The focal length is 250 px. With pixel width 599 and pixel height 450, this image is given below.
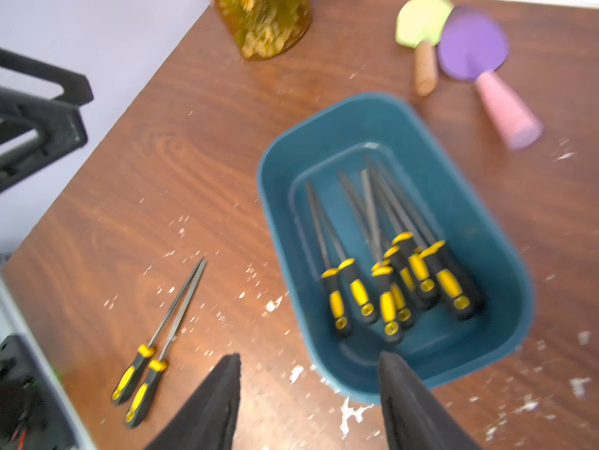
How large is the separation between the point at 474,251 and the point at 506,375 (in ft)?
0.319

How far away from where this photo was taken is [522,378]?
0.208 metres

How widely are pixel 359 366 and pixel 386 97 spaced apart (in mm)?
241

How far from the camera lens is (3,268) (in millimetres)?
435

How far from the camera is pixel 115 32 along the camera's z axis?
486 mm

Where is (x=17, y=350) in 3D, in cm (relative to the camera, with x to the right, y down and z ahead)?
(-40.7, 16.7, 35.2)

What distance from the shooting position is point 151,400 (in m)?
0.282

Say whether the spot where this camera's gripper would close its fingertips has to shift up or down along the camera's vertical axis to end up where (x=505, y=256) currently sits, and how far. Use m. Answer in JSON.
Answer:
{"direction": "up", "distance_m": 0.030}

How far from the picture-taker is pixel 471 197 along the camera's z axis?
0.660ft

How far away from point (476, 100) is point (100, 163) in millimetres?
614

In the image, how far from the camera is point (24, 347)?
14.11 inches

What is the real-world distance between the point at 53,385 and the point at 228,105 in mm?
451

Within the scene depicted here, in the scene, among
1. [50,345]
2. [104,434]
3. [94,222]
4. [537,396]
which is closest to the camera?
[537,396]

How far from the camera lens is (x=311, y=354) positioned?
0.642ft

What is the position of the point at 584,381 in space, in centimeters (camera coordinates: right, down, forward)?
(21.9, 11.2, 19.8)

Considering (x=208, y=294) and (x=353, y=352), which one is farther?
(x=208, y=294)

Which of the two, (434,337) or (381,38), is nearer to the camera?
(434,337)

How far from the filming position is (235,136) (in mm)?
397

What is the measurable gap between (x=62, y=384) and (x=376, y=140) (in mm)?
494

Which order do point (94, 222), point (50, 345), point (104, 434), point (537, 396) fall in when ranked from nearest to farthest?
point (537, 396), point (104, 434), point (50, 345), point (94, 222)

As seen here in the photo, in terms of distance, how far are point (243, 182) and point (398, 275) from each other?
0.232 m

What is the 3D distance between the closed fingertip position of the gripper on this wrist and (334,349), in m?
0.156

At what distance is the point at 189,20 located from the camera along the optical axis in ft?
1.897

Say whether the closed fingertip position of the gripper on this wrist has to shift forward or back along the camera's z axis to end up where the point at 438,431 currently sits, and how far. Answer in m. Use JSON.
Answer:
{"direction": "back", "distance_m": 0.034}

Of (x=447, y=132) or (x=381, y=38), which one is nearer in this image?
(x=447, y=132)

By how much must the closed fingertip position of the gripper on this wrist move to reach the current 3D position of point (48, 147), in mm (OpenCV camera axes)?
(-109, -82, 9)

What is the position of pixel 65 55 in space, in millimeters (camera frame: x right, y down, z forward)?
(-422, -284, 443)
